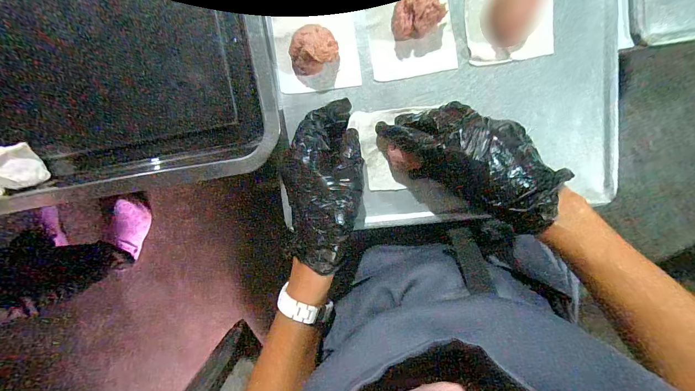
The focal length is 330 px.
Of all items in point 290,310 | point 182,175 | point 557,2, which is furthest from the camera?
point 182,175

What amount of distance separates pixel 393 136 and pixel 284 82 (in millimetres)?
123

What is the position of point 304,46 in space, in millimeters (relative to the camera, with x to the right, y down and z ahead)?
(-39, -133, 296)

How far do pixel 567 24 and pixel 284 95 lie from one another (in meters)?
0.274

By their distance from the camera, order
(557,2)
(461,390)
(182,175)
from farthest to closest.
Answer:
(182,175)
(557,2)
(461,390)

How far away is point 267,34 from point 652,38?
355 mm

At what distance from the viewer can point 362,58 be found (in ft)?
1.074

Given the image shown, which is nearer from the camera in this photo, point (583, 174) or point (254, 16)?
point (254, 16)

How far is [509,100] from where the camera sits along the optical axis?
0.321 metres

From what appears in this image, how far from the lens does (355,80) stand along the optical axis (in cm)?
33.0

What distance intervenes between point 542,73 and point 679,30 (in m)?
0.124

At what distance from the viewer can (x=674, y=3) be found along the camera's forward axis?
29.9 centimetres

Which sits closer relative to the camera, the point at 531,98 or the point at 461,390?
the point at 461,390

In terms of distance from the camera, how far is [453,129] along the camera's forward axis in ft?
0.881

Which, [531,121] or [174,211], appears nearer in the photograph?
[531,121]

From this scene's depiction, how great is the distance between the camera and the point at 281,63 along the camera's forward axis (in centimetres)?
33.1

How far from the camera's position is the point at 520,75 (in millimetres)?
317

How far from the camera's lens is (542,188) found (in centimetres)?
25.9

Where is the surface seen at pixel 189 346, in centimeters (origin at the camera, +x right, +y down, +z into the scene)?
(-55.1, 52.8, 115.5)

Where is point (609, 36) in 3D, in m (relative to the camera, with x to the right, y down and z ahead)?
(0.242, -0.147, 0.305)

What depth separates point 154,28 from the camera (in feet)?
1.847

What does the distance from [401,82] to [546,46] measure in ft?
0.448
